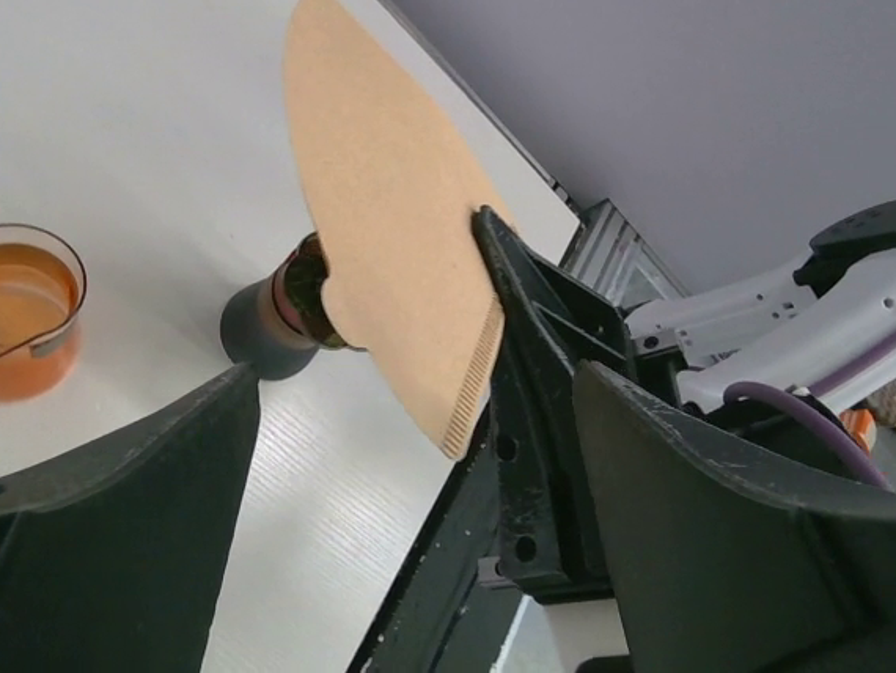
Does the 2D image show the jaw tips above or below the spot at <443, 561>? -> above
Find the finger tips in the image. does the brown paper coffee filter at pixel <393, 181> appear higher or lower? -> higher
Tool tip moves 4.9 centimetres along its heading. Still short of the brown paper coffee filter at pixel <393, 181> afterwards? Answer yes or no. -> yes
